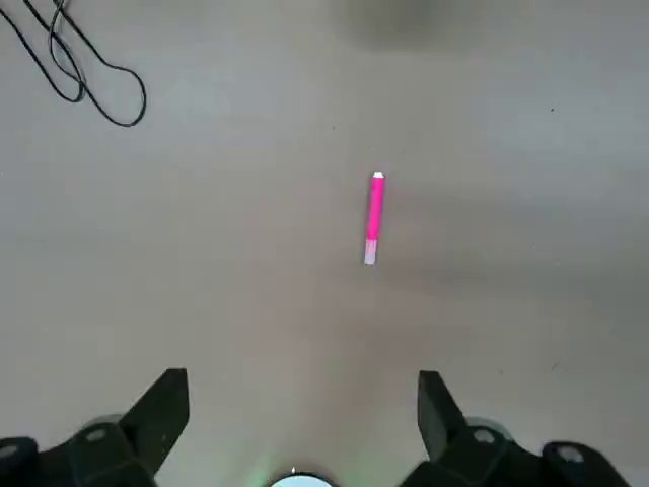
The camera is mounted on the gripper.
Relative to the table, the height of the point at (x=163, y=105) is 0 centimeters.
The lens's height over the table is 57 centimeters.
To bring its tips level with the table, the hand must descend 43 centimeters.
